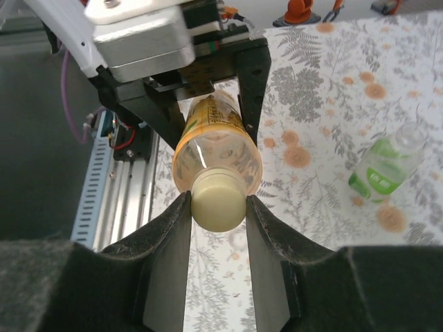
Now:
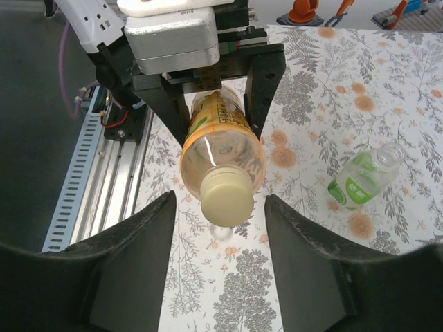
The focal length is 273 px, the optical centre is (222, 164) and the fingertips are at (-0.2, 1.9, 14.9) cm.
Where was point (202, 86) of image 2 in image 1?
[194, 91]
